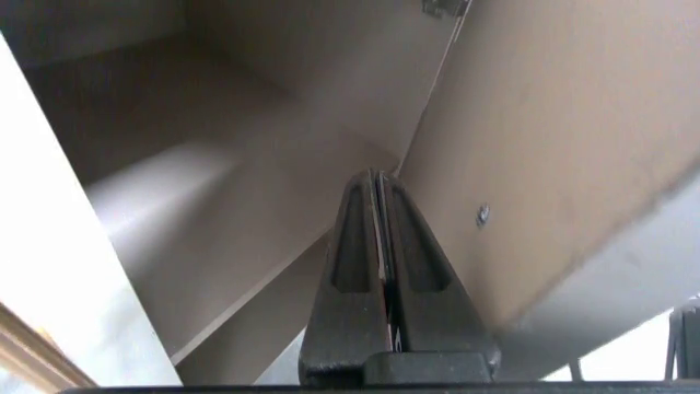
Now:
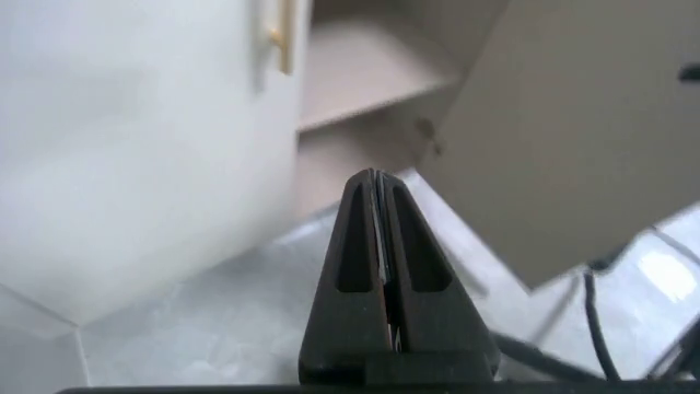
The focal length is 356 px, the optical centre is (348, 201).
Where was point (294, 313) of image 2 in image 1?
out of view
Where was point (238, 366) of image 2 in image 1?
out of view
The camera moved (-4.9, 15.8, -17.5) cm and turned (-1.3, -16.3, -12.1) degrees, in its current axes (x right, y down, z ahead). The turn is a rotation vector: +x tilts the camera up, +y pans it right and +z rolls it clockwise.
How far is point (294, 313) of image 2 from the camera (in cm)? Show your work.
Match in image 1: out of view, so can't triangulate
Depth ≈ 75.0 cm
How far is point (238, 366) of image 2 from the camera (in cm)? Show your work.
Match in image 1: out of view, so can't triangulate
Depth ≈ 68.2 cm
